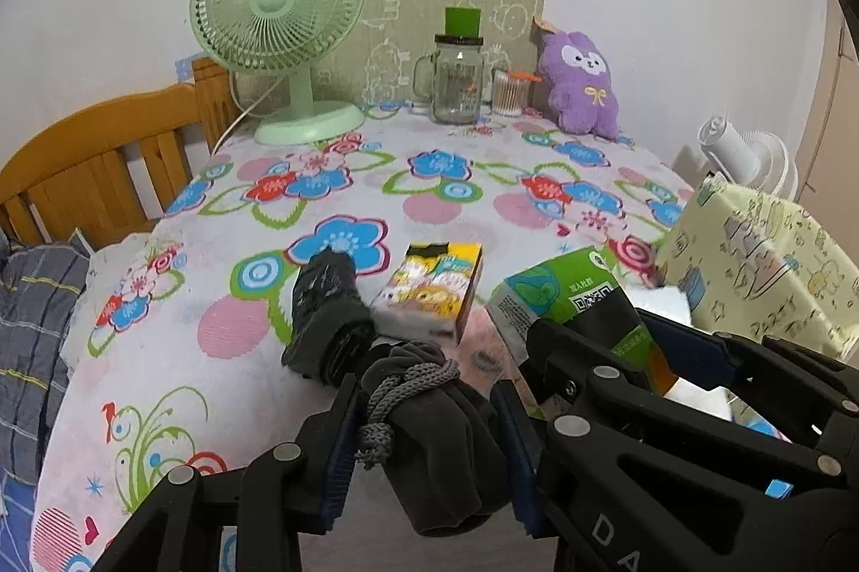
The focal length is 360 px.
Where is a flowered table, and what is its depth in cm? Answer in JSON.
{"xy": [245, 380], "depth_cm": 19.2}
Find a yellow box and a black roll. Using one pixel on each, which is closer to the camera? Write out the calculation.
Yellow box: pixel (431, 292), depth ~ 20.6 cm
Black roll: pixel (328, 315), depth ~ 17.4 cm
Comparison: 17.4 < 20.6
Closer: black roll
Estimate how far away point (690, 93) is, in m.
0.61
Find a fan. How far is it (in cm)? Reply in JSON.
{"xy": [281, 26], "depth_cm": 31.0}
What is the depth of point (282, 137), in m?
0.45
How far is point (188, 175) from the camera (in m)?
0.60
